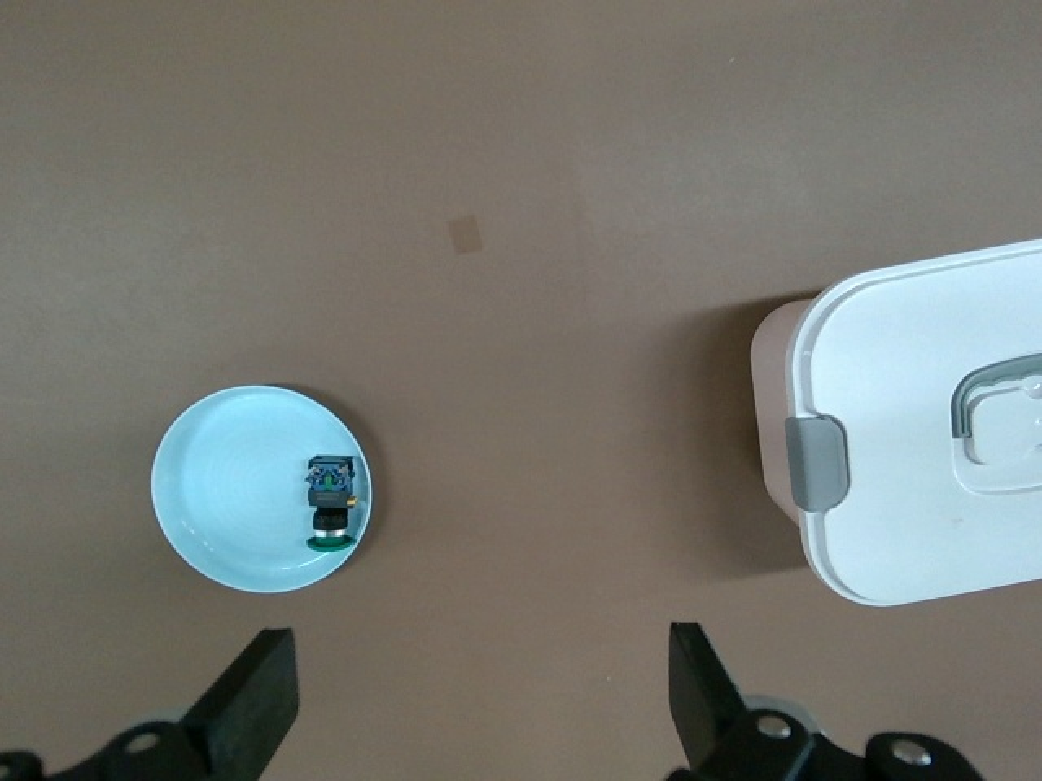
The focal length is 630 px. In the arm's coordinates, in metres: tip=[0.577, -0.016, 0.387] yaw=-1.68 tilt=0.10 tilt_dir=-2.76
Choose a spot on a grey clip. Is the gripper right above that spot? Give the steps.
Grey clip: pixel (814, 461)
Where the gripper would land: (493, 391)
Offset right in the picture ≈ 0.214 m
Offset up in the picture ≈ -0.030 m
Picture right, in the arm's axes = (cos(yaw), sin(yaw)) = (cos(-1.68), sin(-1.68)) = (-0.109, -0.994)
Picture up, in the arm's axes = (-sin(yaw), cos(yaw)) = (0.994, -0.109)
Move = offset right * picture right + offset up * picture up = 0.214 * (-0.109, -0.994) + (-0.030) * (0.994, -0.109) = (-0.053, -0.209) m
New position = tip + move = (0.577, -0.016) + (-0.053, -0.209) = (0.524, -0.225) m
Distance to move = sqrt((-0.053)^2 + (-0.209)^2) = 0.216 m
Lined up (within 0.02 m)? 0.216 >= 0.02, so no
